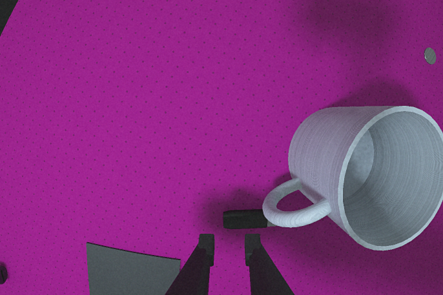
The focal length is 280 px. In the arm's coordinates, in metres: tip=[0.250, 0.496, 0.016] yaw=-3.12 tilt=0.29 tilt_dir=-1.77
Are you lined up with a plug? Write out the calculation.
Plug: at (245, 219)
Going straight down, the gripper lands at: (224, 203)
Error right in the picture ~ 0.018 m
Error up in the picture ~ -0.011 m
Picture right, in the arm's axes = (cos(yaw), sin(yaw)) = (cos(-3.12), sin(-3.12)) = (-1.000, -0.022)
Picture up, in the arm's axes = (-sin(yaw), cos(yaw)) = (0.022, -1.000)
Move = error right * picture right + error up * picture up = 0.018 * (-1.000, -0.022) + (-0.011) * (0.022, -1.000) = (-0.018, 0.011) m
Goal = tip + move = (0.250, 0.496) + (-0.018, 0.011) = (0.232, 0.507) m
Length of the move = sqrt((-0.018)**2 + 0.011**2) = 0.021 m
Lined up (within 0.02 m)? 0.021 >= 0.02, so no
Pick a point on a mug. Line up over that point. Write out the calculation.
Mug: at (375, 177)
Going straight down, the gripper lands at: (224, 203)
Error right in the picture ~ 0.137 m
Error up in the picture ~ 0.022 m
Picture right, in the arm's axes = (cos(yaw), sin(yaw)) = (cos(-3.12), sin(-3.12)) = (-1.000, -0.022)
Picture up, in the arm's axes = (-sin(yaw), cos(yaw)) = (0.022, -1.000)
Move = error right * picture right + error up * picture up = 0.137 * (-1.000, -0.022) + 0.022 * (0.022, -1.000) = (-0.137, -0.025) m
Goal = tip + move = (0.250, 0.496) + (-0.137, -0.025) = (0.113, 0.471) m
Length of the move = sqrt((-0.137)**2 + (-0.025)**2) = 0.139 m
Lined up already (within 0.02 m)? 0.139 >= 0.02, so no
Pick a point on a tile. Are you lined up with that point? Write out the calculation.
Tile: at (128, 272)
Going straight down, the gripper lands at: (224, 203)
Error right in the picture ~ -0.093 m
Error up in the picture ~ -0.071 m
Picture right, in the arm's axes = (cos(yaw), sin(yaw)) = (cos(-3.12), sin(-3.12)) = (-1.000, -0.022)
Picture up, in the arm's axes = (-sin(yaw), cos(yaw)) = (0.022, -1.000)
Move = error right * picture right + error up * picture up = -0.093 * (-1.000, -0.022) + (-0.071) * (0.022, -1.000) = (0.091, 0.073) m
Goal = tip + move = (0.250, 0.496) + (0.091, 0.073) = (0.341, 0.569) m
Length of the move = sqrt(0.091**2 + 0.073**2) = 0.117 m
Lined up (within 0.02 m)? 0.117 >= 0.02, so no
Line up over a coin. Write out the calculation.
Coin: at (429, 55)
Going straight down, the gripper lands at: (224, 203)
Error right in the picture ~ 0.220 m
Error up in the picture ~ 0.144 m
Picture right, in the arm's axes = (cos(yaw), sin(yaw)) = (cos(-3.12), sin(-3.12)) = (-1.000, -0.022)
Picture up, in the arm's axes = (-sin(yaw), cos(yaw)) = (0.022, -1.000)
Move = error right * picture right + error up * picture up = 0.220 * (-1.000, -0.022) + 0.144 * (0.022, -1.000) = (-0.217, -0.149) m
Goal = tip + move = (0.250, 0.496) + (-0.217, -0.149) = (0.033, 0.347) m
Length of the move = sqrt((-0.217)**2 + (-0.149)**2) = 0.263 m
Lined up already (within 0.02 m)? 0.263 >= 0.02, so no
